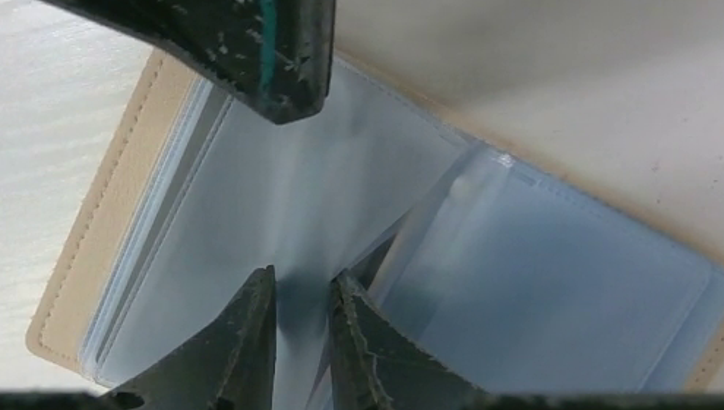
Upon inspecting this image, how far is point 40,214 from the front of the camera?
0.156 metres

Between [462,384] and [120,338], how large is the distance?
0.108 metres

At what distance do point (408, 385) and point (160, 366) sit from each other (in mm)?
35

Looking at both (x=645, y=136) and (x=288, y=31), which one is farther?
(x=645, y=136)

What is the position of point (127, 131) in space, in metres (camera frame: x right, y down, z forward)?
(-0.058, -0.018, 0.152)

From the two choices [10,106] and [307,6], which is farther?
[10,106]

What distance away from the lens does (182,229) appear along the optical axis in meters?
0.154

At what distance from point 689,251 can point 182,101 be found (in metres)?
0.129

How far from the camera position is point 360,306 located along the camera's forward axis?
0.115 metres

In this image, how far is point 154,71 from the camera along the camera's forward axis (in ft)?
0.494

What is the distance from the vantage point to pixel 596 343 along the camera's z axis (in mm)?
161

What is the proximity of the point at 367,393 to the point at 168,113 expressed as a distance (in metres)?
0.098

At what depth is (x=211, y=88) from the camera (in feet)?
0.491

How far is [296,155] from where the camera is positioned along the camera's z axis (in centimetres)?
15.1

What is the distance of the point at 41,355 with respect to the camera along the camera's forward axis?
0.161 meters

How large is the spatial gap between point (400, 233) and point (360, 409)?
0.087 metres

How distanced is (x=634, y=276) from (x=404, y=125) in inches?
2.65

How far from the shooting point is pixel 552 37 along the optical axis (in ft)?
0.501

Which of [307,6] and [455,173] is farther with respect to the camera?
[455,173]

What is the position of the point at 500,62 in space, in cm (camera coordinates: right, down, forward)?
(3.3, -3.4, 15.3)

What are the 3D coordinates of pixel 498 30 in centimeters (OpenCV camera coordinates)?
(3.2, -4.1, 15.2)
